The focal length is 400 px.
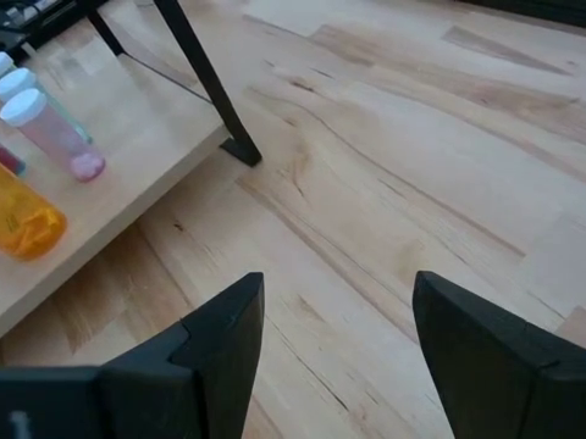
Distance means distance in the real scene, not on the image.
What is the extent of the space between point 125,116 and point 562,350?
328 millimetres

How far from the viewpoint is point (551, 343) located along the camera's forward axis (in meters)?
0.065

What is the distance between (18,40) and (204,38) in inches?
14.14

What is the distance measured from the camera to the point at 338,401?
0.187 metres

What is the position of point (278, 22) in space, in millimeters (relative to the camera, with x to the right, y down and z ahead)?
(-14, -204, 411)

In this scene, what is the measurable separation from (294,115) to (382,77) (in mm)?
75

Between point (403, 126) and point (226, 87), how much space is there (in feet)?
0.589

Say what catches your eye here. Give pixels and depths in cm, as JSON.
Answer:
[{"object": "shelf", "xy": [141, 183], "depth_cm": 26.3}]

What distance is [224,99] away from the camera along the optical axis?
0.852 ft

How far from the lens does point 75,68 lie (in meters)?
0.517

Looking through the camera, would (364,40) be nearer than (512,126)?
No

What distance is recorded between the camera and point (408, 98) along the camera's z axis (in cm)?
28.8

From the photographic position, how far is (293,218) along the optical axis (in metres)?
0.259

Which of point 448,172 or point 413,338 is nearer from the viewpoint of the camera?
point 413,338

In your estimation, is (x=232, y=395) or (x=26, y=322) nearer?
(x=232, y=395)

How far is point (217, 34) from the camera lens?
44.0 cm

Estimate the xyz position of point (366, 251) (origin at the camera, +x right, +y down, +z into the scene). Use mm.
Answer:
(43, 19, 228)

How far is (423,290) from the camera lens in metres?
0.098
